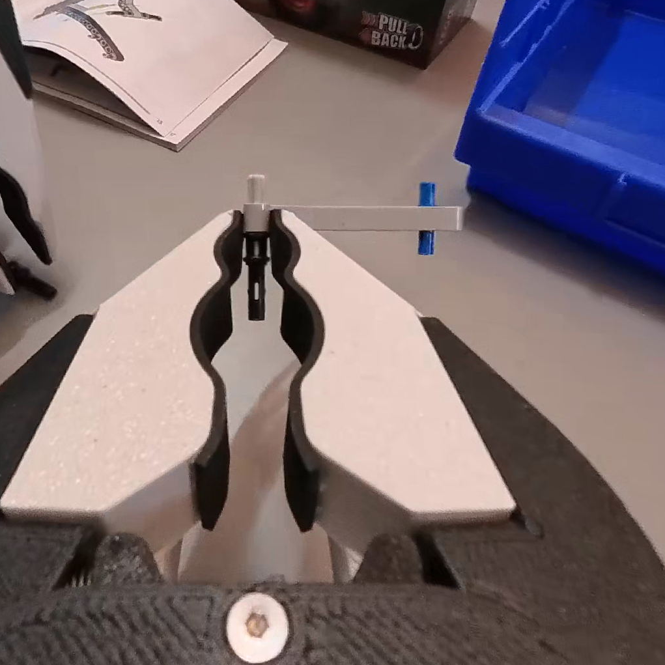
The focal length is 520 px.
distance from camera to the black pin at pixel 256,279? Give it in centimeters. No need to be exact. Just the number. 14
How far from the camera would you say the blue pin at pixel 427,196 is? Give it in centimeters. No need to be exact. Just the number. 17
Give me the direct distance from the black pin at pixel 256,279 to the blue pin at pixel 427,196. Give it in centimeters. No need to be exact. Just the number. 7
Tell me the distance from the camera to the surface at 305,182. Give it in centimeters. No need to be exact. Just the number. 26
